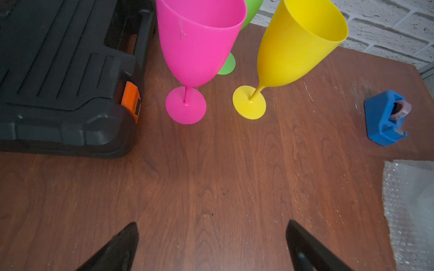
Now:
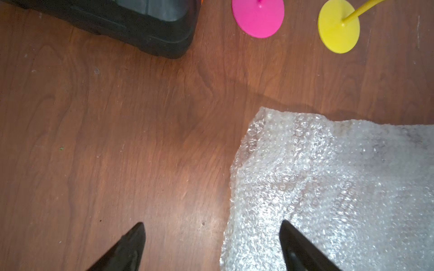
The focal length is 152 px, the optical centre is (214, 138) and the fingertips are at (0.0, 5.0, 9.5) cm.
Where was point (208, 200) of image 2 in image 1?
out of view
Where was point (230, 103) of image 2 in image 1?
[175, 178]
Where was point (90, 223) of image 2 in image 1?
out of view
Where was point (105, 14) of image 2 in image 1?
[56, 148]
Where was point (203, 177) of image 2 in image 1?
[158, 255]
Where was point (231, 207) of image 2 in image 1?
out of view
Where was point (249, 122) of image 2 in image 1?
[194, 190]
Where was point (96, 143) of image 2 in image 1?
[48, 250]
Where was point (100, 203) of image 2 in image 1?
out of view
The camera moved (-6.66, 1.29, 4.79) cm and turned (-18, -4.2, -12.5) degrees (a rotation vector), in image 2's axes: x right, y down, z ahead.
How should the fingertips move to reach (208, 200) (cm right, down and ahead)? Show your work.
In image 1: out of view, so can't triangulate
Estimated depth ~ 19.2 cm
Right of the camera ~ -0.8 cm
Down from the camera ~ 7.4 cm
From the fingertips = (right, down, depth) - fingertips = (-0.8, 7.4, 19.2) - (0.0, 5.0, 9.5) = (-0.8, 2.4, 9.7) cm
Between the fingers? no
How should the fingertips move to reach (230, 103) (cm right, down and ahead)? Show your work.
In image 1: (175, 178)
Lens distortion: small
With the camera's turn undone = (175, 178) rotated by (18, 4.2, 12.5) degrees = (185, 122)
Parallax in x = 185 - 230 = -45 px
Pixels from centre = 185 - 214 = -29 px
Depth = (focal length * move right - pixels from centre * move ahead) / parallax = (152 * (-6.66) - (-29) * 4.79) / (-45) = (-1012.32 - (-138.91)) / (-45) = -873.41 / (-45) = 19.4 cm
Right of the camera ~ 2.1 cm
Down from the camera ~ -4.1 cm
From the fingertips = (right, down, depth) - fingertips = (2.1, -4.1, 19.4) - (0.0, 5.0, 9.5) = (2.1, -9.1, 9.9) cm
Between the fingers? no
